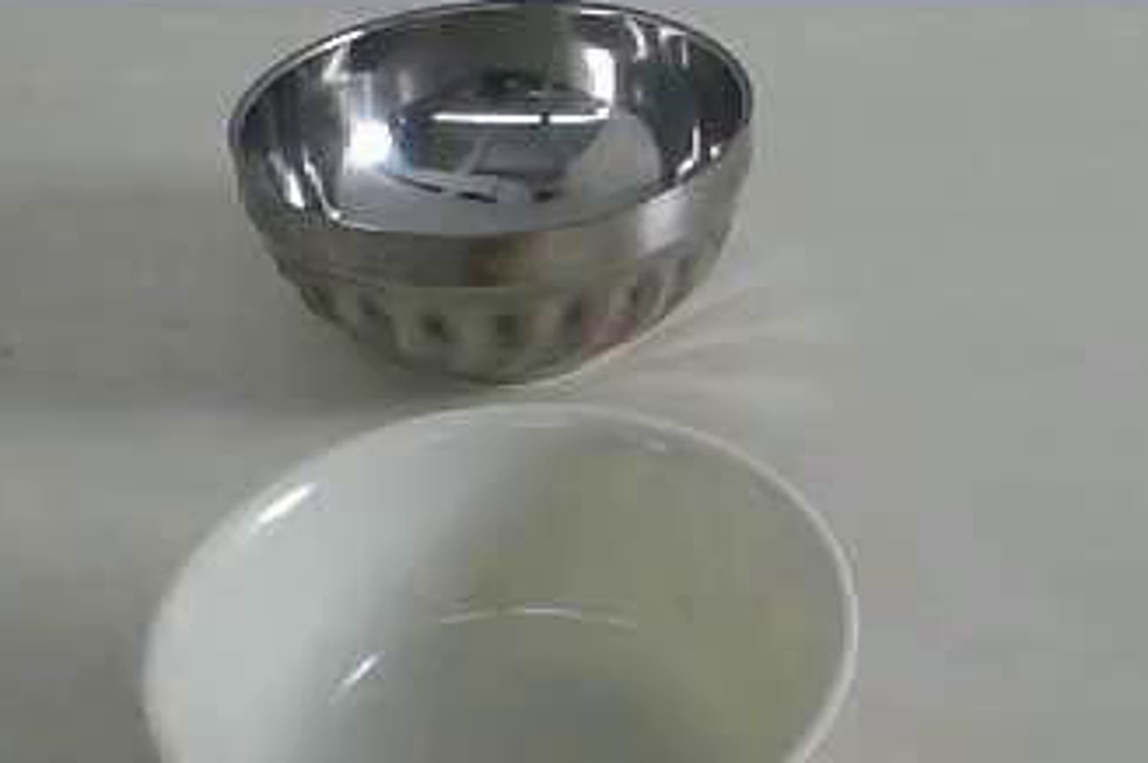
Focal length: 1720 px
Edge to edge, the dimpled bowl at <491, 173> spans 12.4cm.
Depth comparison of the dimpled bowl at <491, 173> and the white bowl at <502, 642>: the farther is the dimpled bowl.
